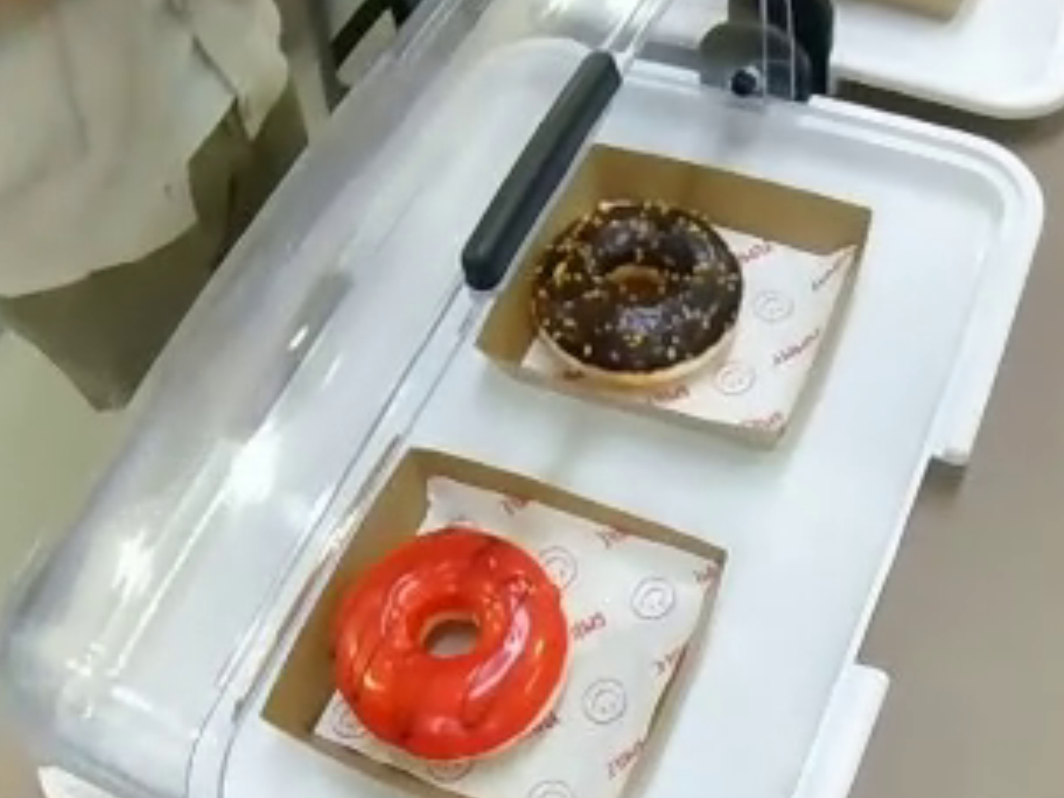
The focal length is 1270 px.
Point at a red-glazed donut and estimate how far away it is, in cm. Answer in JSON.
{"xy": [428, 705], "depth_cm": 45.7}
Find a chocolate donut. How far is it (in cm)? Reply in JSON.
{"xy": [638, 288], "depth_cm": 54.8}
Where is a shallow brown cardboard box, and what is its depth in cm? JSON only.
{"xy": [302, 715], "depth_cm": 48.3}
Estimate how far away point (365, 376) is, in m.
0.34
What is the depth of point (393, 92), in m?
0.41
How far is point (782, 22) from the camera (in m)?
0.57
